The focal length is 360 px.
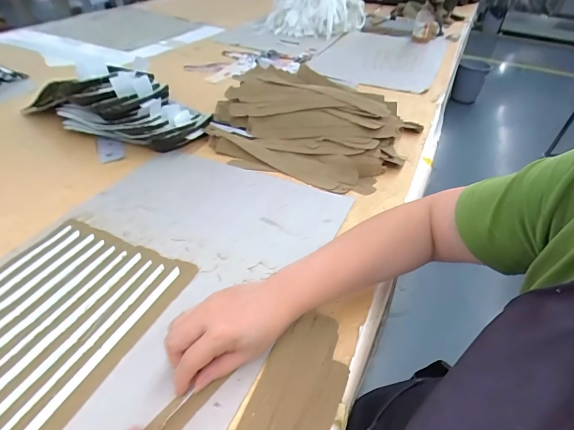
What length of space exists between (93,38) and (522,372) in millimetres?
1546

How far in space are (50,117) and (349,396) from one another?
74.3 centimetres

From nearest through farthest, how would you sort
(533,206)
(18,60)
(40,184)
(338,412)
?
(533,206) < (338,412) < (40,184) < (18,60)

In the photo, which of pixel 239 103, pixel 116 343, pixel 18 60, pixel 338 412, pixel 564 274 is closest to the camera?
pixel 564 274

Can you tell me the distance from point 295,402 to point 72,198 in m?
0.46

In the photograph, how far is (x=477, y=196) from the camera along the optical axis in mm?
318

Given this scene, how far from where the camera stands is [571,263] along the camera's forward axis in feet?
0.70

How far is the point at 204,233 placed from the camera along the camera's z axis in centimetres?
50.3

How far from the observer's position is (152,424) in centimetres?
31.5

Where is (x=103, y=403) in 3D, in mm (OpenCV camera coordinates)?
(-163, 171, 334)

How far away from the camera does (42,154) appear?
0.65m

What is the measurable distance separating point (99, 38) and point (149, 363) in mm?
1336

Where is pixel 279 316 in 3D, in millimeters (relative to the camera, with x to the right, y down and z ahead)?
(-6, 95, 332)

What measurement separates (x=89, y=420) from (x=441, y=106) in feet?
2.88

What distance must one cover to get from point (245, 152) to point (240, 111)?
90 millimetres

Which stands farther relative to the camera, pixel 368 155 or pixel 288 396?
pixel 368 155

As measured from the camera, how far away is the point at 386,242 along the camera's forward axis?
36.8 cm

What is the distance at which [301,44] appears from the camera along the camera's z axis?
1196 mm

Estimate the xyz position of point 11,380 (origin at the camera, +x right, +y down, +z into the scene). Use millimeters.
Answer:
(-250, 153, 350)

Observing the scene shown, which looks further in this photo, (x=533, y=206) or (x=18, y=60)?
(x=18, y=60)

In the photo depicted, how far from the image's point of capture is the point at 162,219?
20.69 inches

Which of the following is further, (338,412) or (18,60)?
(18,60)

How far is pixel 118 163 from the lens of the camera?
64.2 centimetres
